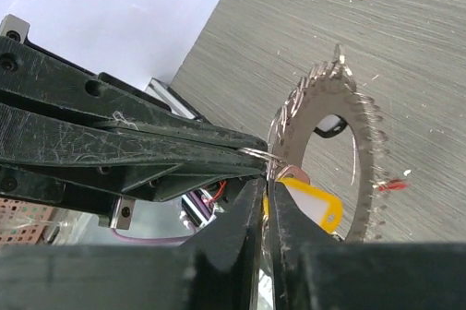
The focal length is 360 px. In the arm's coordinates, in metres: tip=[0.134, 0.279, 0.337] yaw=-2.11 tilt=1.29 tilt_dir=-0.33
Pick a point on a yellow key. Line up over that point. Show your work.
Yellow key: at (314, 202)
Going straight down, the gripper lands at: (437, 243)
Error right in the picture ≈ 0.005 m (measured parallel to the ground, though from here the point appears left of the landing spot)
Error up in the picture ≈ -0.001 m
Picture right, in the arm's axes = (cos(yaw), sin(yaw)) = (cos(-2.11), sin(-2.11)) = (-0.513, -0.858)
Picture up, in the arm's axes = (-sin(yaw), cos(yaw)) = (0.858, -0.513)
Move = error right × picture right + error up × picture up = 0.005 × (-0.513, -0.858) + (-0.001) × (0.858, -0.513) = (-0.003, -0.004) m
Target = tip + move = (0.134, 0.279) + (-0.003, -0.004) = (0.131, 0.275) m
Distance to move = √((-0.003)² + (-0.004)²) = 0.005 m
Already lined up (within 0.02 m)? 0.005 < 0.02, so yes
